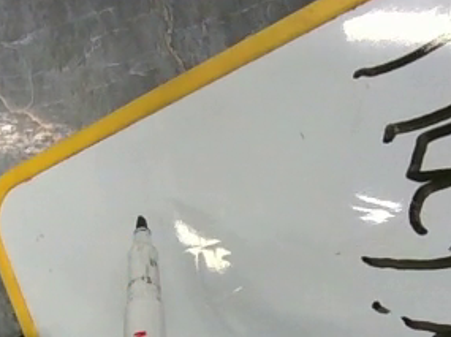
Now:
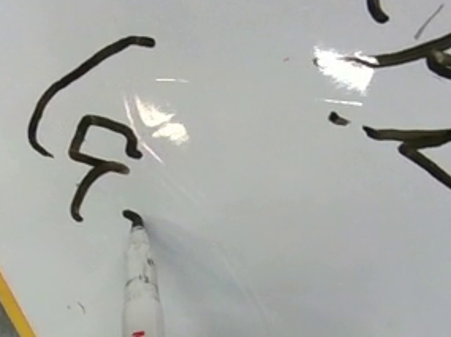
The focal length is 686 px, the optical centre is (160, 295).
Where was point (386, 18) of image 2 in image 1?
[425, 231]
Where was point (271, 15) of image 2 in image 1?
[327, 218]
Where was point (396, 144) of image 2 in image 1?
[430, 335]
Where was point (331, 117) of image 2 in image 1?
[374, 306]
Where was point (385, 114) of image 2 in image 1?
[421, 308]
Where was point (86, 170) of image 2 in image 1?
hidden
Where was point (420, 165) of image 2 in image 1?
out of view
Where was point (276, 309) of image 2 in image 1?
out of view
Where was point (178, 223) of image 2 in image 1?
out of view
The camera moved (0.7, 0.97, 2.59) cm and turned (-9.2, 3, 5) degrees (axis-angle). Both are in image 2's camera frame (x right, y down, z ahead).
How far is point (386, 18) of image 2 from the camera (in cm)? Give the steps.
In image 1: (425, 231)
Lens distortion: small
With the camera's turn undone = (425, 231) rotated by (9.2, -3, -5) degrees = (380, 98)
Parallax in y = 98 - 18 = 80 px
Pixels from centre = 98 - 295 = -197 px
Depth = (focal length * move down - pixels from centre * move ahead) / parallax = (686 * 0.97 - (-197) * 2.59) / 80 = (665.42 - (-510.23)) / 80 = 1175.65 / 80 = 14.7 cm
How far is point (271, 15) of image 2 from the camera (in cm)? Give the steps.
In image 1: (327, 218)
Lens distortion: small
With the camera's turn undone = (327, 218) rotated by (9.2, -3, -5) degrees = (282, 92)
Parallax in y = 92 - 15 = 77 px
Pixels from centre = 92 - 295 = -203 px
Depth = (focal length * move down - pixels from centre * move ahead) / parallax = (686 * 0.97 - (-203) * 2.59) / 77 = (665.42 - (-525.77)) / 77 = 1191.19 / 77 = 15.5 cm
